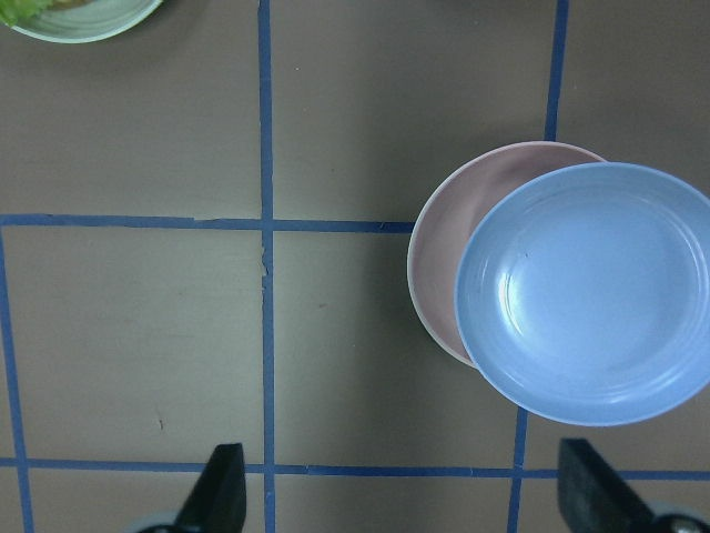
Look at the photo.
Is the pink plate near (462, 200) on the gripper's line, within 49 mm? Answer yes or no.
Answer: No.
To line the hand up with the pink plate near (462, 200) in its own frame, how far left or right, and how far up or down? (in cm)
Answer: Shift 7.4 cm right and 8.3 cm up.
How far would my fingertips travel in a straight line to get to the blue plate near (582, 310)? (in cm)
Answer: It measures 31.3 cm.
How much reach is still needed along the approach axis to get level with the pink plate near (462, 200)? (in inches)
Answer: Close to 11.3 in.
